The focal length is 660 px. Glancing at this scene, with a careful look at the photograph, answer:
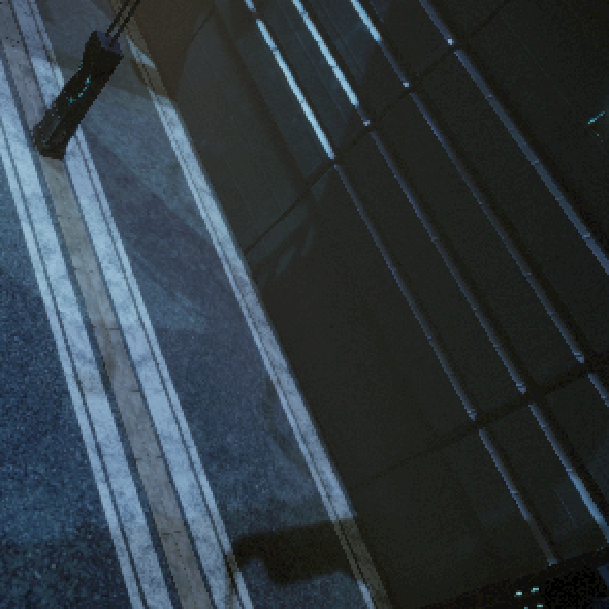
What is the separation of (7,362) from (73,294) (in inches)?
87.1

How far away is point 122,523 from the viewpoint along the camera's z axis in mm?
9045

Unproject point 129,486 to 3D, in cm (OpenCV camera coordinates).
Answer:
(-268, 278, 956)

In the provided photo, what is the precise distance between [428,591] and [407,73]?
380 inches

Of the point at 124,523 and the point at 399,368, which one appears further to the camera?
the point at 399,368

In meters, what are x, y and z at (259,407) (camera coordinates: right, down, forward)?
(-0.94, 2.07, 13.02)

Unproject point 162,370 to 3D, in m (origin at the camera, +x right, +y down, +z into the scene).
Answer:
(-2.58, 1.20, 11.60)

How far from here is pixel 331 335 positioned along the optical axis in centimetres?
1418

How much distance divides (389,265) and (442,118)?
2.66 meters

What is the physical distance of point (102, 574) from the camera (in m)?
8.30

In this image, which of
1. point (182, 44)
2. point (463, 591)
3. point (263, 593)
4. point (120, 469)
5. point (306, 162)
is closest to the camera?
point (120, 469)

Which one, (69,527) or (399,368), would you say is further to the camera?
(399,368)

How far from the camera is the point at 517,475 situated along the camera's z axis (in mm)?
11436

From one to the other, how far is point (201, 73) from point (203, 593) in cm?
1307

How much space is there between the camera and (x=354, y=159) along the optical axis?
14.1 m

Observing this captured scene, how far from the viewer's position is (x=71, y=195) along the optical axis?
41.4ft

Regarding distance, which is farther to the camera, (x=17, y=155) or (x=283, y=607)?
(x=17, y=155)

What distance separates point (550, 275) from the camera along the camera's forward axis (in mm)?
11574

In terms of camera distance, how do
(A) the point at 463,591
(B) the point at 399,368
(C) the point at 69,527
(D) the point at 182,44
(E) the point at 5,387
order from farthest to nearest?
1. (D) the point at 182,44
2. (B) the point at 399,368
3. (A) the point at 463,591
4. (E) the point at 5,387
5. (C) the point at 69,527

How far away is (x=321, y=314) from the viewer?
1440 centimetres

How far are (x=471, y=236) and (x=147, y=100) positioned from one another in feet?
30.1

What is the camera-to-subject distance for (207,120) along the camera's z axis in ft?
56.5

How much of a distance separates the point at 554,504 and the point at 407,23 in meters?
8.94
